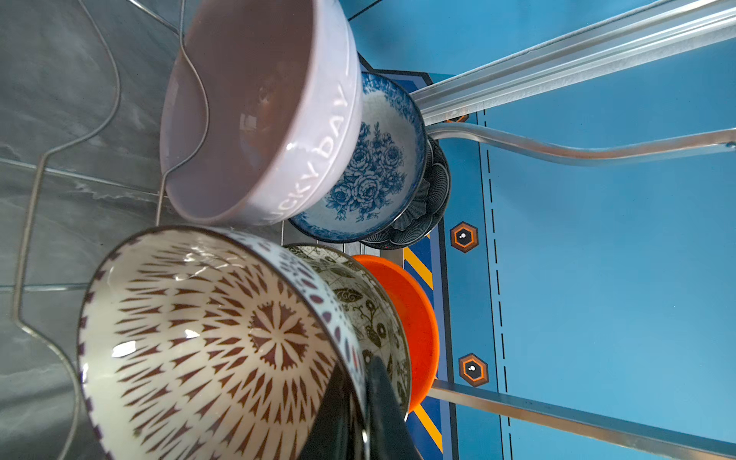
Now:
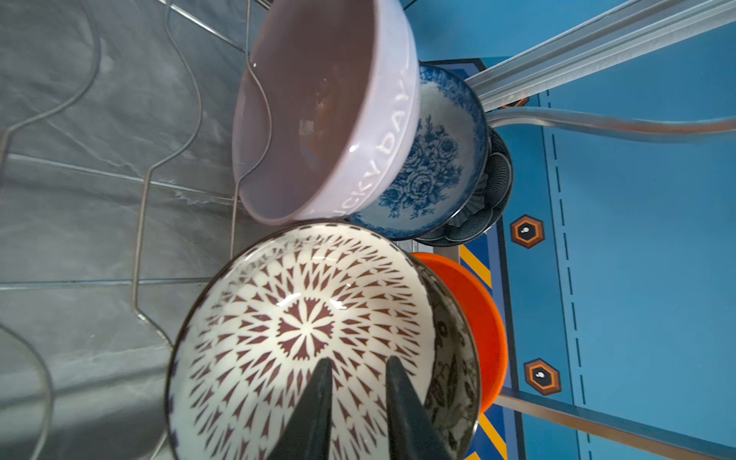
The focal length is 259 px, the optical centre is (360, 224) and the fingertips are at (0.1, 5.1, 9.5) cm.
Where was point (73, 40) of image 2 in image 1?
out of view
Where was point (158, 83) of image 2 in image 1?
[57, 52]
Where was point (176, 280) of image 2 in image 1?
[75, 285]
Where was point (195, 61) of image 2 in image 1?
[111, 34]
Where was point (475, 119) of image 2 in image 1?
[417, 130]
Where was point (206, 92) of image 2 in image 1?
[125, 72]
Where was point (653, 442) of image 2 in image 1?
[553, 418]
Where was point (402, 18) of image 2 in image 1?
[344, 26]
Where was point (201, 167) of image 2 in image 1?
[114, 156]
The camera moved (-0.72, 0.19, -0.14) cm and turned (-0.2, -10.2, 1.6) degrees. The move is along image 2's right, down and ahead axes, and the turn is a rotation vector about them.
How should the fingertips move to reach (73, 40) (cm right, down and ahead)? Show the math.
In image 1: out of view, so can't triangulate
Depth by eye ≈ 12.9 cm
Right of the camera ≈ -14.4 cm
Down from the camera ≈ -8.6 cm
From the fingertips = (right, down, depth) - fingertips = (-14.4, -8.6, 12.9) - (0.1, 5.1, 9.5) = (-14.5, -13.7, 3.4) cm
If I closed now, would that point be between the fingertips? no
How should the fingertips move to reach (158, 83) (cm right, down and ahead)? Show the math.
In image 1: (57, 52)
Lens distortion: small
With the camera's turn undone = (57, 52) rotated by (0.2, 10.2, -1.6) degrees = (144, 85)
Parallax in x = 144 - 158 = -14 px
Pixels from centre = 144 - 360 = -216 px
Depth = (focal length · move right - pixels from centre · move ahead) / parallax = (259 · (-0.72) - (-216) · (-0.14)) / (-14) = (-186.48 - 30.24) / (-14) = -216.72 / (-14) = 15.5 cm
Right of the camera ≈ -12.1 cm
Down from the camera ≈ -7.9 cm
From the fingertips = (right, down, depth) - fingertips = (-12.1, -7.9, 15.5) - (0.1, 5.1, 9.5) = (-12.2, -13.0, 6.0) cm
If I closed now, would that point be between the fingertips? no
